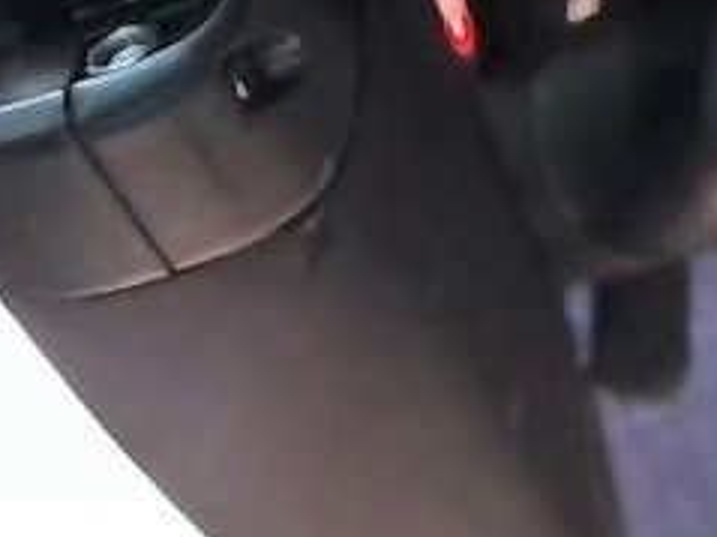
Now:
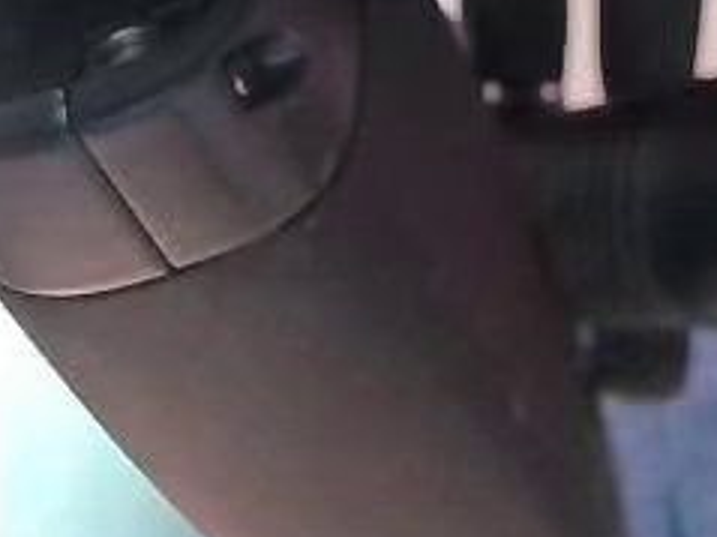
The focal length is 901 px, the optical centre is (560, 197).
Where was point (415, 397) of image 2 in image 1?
on the gripper
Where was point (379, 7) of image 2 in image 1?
on the gripper
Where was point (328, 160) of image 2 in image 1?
on the gripper
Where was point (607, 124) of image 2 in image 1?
moved
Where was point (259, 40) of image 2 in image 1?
on the gripper
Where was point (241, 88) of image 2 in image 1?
on the gripper
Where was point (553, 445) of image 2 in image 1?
on the gripper
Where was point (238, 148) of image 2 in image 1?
on the gripper
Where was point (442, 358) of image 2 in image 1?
on the gripper
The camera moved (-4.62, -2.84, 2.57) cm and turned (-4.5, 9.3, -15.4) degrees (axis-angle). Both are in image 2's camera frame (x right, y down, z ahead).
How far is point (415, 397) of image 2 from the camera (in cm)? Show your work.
Match in image 1: it moves with the camera, so can't triangulate
Estimated depth ≈ 7.1 cm
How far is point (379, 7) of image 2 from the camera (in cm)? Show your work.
Match in image 1: it moves with the camera, so can't triangulate
Estimated depth ≈ 6.0 cm
